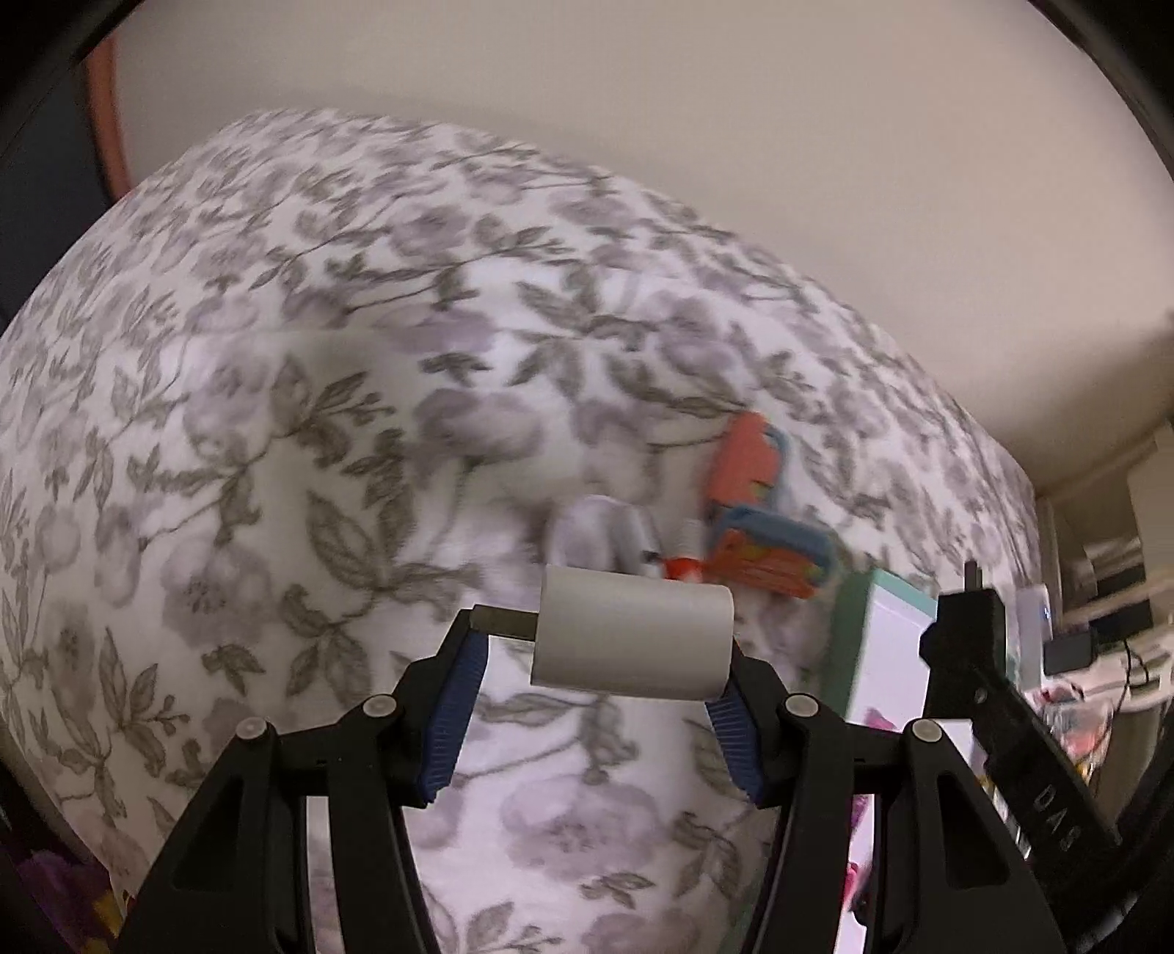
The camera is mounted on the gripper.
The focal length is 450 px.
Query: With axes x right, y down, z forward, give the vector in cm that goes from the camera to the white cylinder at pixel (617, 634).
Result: (0.7, 2.7, 9.0)
